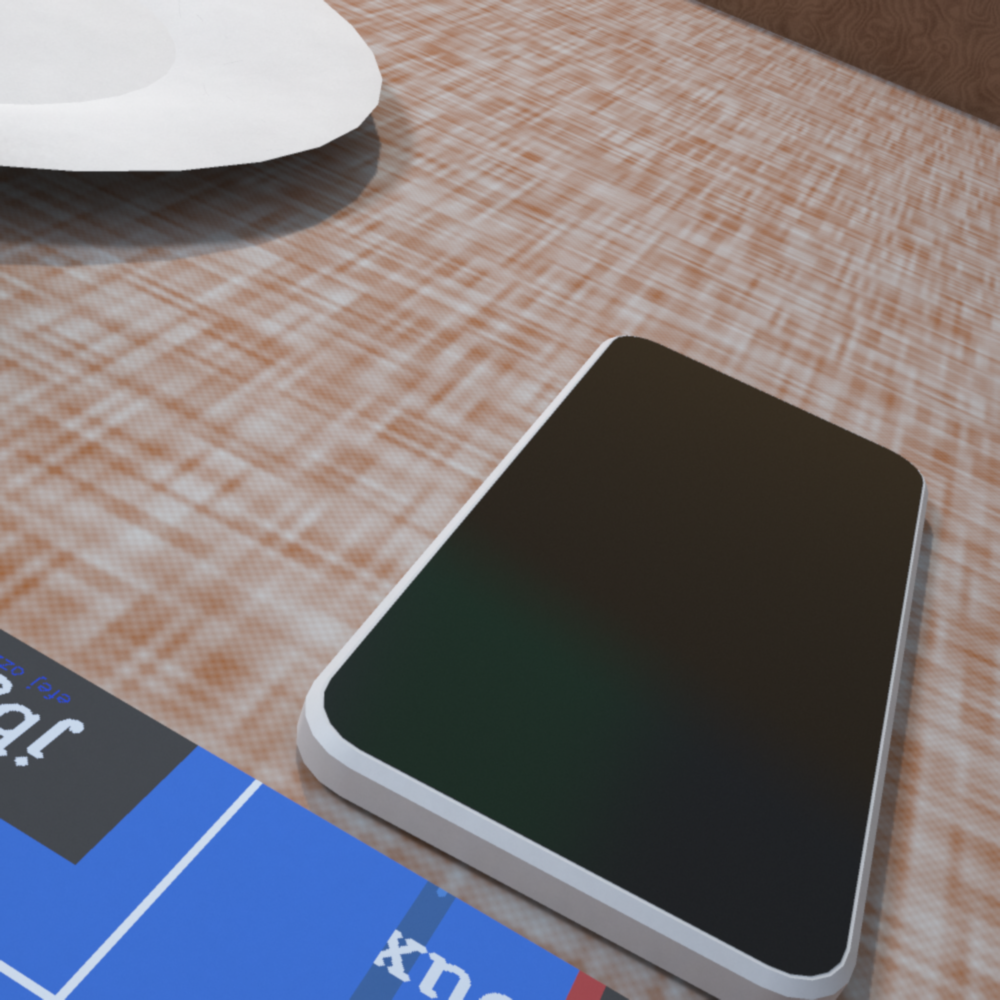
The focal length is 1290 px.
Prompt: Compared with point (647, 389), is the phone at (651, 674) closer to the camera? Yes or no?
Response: Yes

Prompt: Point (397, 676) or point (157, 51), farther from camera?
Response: Point (157, 51)

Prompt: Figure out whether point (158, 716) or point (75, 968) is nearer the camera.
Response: Point (75, 968)

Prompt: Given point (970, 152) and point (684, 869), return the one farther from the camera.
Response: Point (970, 152)

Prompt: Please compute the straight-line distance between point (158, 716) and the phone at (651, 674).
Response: 2.7 inches

